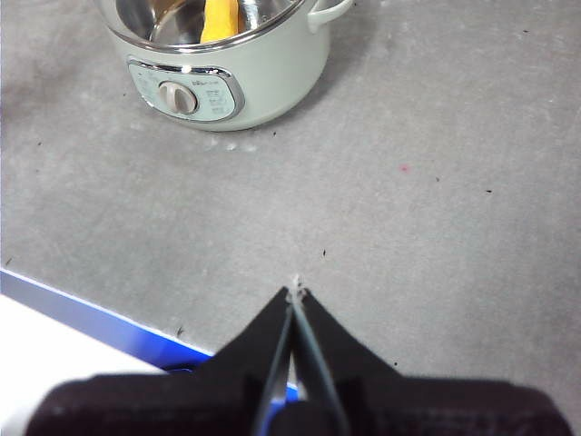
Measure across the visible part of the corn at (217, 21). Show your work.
Actual size: about 3.9 cm
Edges: (204, 21), (238, 21)
Apparent size = 238 - 204 = 34 px
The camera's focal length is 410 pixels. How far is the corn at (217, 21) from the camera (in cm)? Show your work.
Depth = focal length * actual size / apparent size = 410 * 3.9 / 34 = 47.0 cm
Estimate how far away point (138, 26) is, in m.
0.46
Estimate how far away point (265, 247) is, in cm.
43.0
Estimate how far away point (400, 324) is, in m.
0.38
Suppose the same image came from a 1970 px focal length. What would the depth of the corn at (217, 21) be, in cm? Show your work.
Depth = focal length * actual size / apparent size = 1970 * 3.9 / 34 = 226.0 cm
